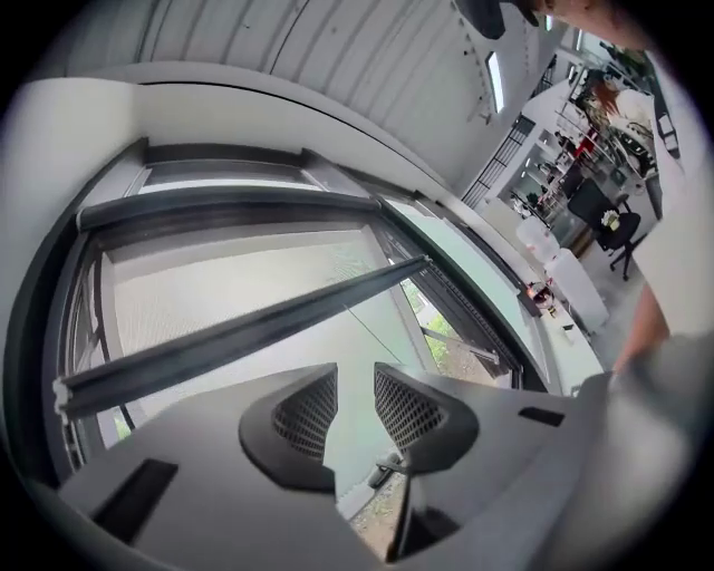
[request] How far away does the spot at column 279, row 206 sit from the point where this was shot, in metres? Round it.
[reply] 0.36
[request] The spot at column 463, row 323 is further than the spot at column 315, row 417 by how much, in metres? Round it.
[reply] 0.43
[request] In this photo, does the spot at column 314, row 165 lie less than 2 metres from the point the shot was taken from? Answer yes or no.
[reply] Yes.
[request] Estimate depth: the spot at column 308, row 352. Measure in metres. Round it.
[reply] 0.38
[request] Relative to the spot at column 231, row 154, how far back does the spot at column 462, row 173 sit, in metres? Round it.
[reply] 2.30
